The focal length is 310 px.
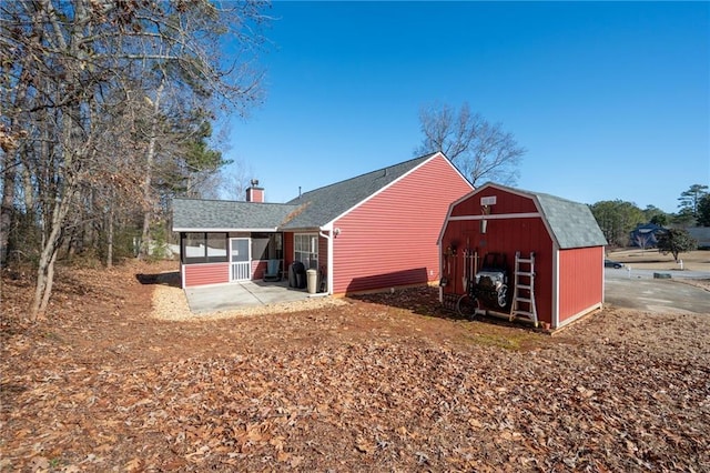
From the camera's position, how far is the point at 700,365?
210 inches

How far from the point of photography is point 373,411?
382 cm

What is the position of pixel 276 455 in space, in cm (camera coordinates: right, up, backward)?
(-75, -211, -299)

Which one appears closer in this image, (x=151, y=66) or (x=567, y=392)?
(x=567, y=392)

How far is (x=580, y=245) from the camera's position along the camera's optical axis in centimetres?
830

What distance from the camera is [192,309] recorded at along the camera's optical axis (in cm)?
955

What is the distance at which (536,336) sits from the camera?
23.2 feet

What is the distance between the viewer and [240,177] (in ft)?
118

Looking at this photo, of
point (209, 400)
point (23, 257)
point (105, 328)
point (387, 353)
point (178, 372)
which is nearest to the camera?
point (209, 400)

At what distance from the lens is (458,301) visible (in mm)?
9172

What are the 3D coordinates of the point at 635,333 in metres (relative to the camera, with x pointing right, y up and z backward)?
(6.48, -2.24, -7.18)

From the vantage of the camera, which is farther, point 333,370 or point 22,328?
point 22,328

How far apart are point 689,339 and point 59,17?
13.6 m

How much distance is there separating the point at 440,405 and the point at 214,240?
12485 millimetres

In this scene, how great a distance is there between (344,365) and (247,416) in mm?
1922

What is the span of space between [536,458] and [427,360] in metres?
2.51

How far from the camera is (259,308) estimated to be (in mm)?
9711

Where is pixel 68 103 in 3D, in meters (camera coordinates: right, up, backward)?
(-4.07, 1.88, -4.41)

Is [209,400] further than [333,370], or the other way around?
[333,370]

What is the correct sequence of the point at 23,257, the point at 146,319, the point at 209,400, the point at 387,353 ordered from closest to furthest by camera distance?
the point at 209,400 → the point at 387,353 → the point at 146,319 → the point at 23,257

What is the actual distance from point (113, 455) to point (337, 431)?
213 centimetres

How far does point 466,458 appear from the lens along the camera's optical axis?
3025 mm

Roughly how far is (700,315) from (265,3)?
1327 centimetres
